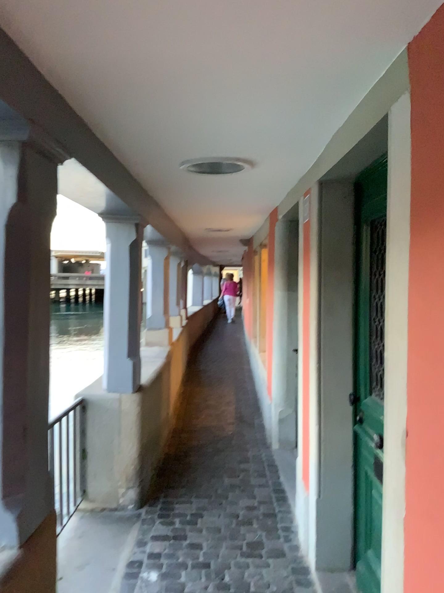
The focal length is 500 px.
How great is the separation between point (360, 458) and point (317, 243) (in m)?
1.04

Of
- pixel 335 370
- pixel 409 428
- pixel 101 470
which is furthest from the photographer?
pixel 101 470

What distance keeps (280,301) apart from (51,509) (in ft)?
9.92

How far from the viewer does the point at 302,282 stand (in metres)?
4.04

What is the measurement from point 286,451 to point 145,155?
272 centimetres

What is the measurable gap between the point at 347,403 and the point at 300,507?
3.53 ft

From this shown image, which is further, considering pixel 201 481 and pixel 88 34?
pixel 201 481

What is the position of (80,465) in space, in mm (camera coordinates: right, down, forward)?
(-896, 1121, 3166)

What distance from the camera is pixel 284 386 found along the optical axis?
4203 mm

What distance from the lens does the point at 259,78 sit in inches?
56.7

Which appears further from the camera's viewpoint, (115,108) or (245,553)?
(245,553)

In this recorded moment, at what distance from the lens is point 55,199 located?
9.57 ft

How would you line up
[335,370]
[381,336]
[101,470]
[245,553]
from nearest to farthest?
[381,336] → [335,370] → [245,553] → [101,470]

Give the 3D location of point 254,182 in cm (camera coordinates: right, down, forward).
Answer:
(22, -69, 320)

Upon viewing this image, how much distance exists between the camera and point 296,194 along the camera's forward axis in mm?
3463

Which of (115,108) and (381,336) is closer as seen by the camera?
(115,108)

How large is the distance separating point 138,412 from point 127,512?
24.0 inches

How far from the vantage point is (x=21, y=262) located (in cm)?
138

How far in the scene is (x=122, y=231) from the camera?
10.4 feet

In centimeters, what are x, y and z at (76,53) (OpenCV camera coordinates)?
(-36, -59, 125)

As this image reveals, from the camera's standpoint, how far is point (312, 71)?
4.60 ft

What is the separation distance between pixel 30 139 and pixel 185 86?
0.47m

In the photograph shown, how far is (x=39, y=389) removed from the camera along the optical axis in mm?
1421
